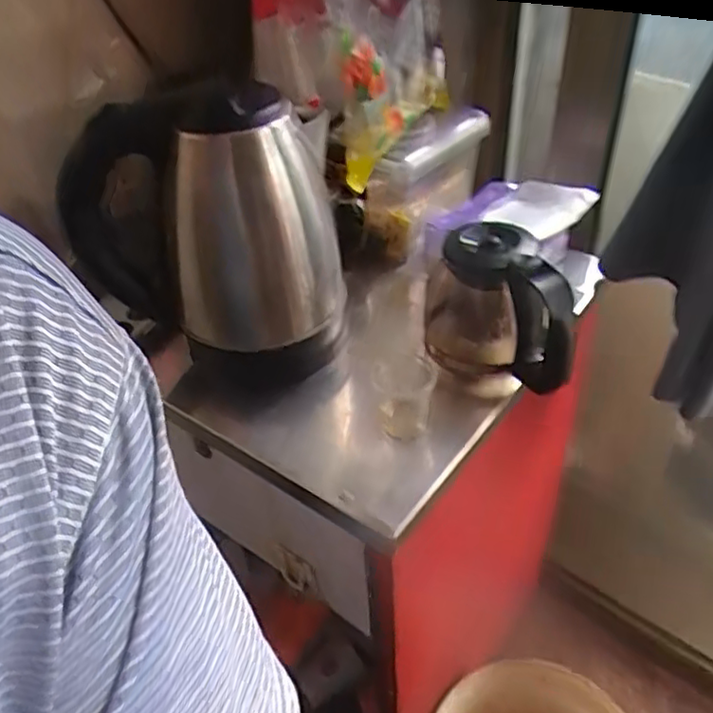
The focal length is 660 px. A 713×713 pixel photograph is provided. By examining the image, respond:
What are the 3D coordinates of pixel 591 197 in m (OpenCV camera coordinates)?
(0.230, -0.155, 0.647)

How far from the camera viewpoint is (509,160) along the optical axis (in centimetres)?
96.3

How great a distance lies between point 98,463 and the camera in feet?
0.67

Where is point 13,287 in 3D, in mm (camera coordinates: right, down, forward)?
(-104, -21, 200)

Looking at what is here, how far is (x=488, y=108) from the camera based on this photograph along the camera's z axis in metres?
0.77

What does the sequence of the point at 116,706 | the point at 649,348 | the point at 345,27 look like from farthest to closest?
the point at 649,348 → the point at 345,27 → the point at 116,706

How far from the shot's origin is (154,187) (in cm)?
52.1

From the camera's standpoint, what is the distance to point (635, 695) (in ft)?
3.48

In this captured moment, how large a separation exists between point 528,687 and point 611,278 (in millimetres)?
561

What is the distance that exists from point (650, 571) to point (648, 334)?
725 mm

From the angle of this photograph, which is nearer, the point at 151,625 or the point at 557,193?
the point at 151,625

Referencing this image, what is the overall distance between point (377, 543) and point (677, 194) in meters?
0.38

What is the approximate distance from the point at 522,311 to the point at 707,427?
2.541 feet

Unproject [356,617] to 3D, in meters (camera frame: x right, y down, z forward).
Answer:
(0.000, 0.240, 0.608)

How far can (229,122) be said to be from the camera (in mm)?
501

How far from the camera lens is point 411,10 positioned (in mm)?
805

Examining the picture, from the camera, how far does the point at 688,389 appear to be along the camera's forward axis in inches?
21.82

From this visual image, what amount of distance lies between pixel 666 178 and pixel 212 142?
0.37 meters

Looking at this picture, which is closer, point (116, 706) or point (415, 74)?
point (116, 706)

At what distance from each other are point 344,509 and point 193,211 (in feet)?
0.86

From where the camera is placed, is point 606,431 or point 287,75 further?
point 606,431

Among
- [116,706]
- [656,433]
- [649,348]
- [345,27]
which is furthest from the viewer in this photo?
[656,433]

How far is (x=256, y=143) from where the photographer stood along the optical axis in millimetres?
505
